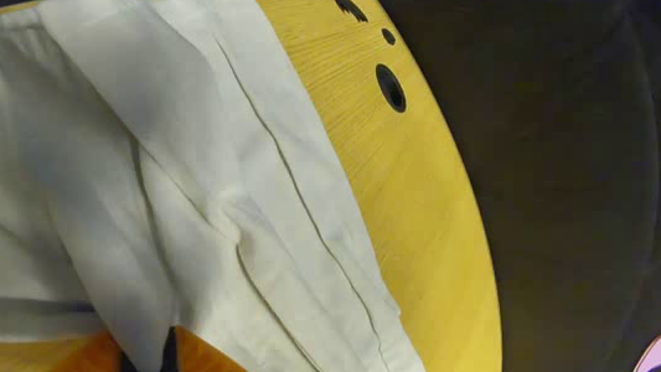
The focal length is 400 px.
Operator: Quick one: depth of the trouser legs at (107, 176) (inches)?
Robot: roughly 5.2 in
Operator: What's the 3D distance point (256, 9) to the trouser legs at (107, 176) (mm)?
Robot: roughly 184 mm
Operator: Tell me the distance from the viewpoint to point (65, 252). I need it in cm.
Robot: roughly 11.3 cm
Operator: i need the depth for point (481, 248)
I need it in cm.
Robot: roughly 55.0 cm
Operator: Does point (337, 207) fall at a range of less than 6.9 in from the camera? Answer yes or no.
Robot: no
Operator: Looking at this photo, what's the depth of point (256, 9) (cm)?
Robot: roughly 25.0 cm
